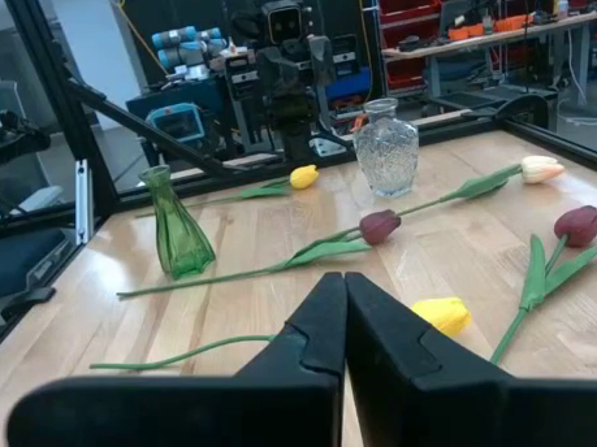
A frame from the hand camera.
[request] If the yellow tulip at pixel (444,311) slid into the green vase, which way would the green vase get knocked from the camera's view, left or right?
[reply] Left
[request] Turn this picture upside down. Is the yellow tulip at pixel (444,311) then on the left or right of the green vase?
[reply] Left
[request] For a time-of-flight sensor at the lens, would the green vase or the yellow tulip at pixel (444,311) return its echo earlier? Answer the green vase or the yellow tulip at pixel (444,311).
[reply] The yellow tulip
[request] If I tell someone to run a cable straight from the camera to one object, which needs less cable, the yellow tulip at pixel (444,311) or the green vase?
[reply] The yellow tulip
